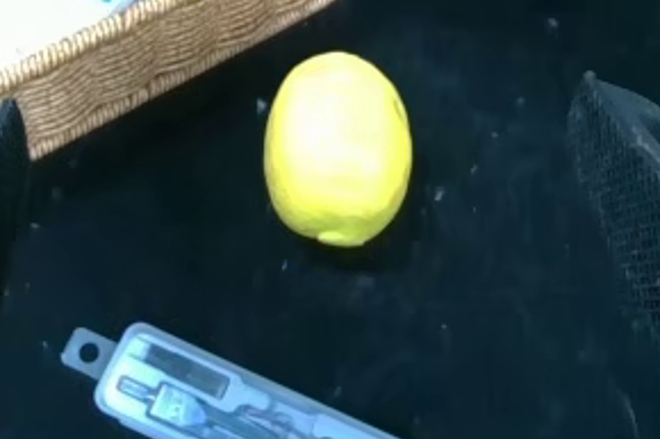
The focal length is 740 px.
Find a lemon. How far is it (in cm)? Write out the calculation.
Location: (337, 148)
Opposite edges: (339, 51), (339, 246)
Apparent span = 246 - 51 = 195 px
Physical span ~ 7.9 cm
Depth = focal length * physical span / apparent span = 740 * 7.9 / 195 = 30.0 cm
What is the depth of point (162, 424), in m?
0.27
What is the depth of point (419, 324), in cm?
30.4
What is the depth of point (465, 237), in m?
0.32
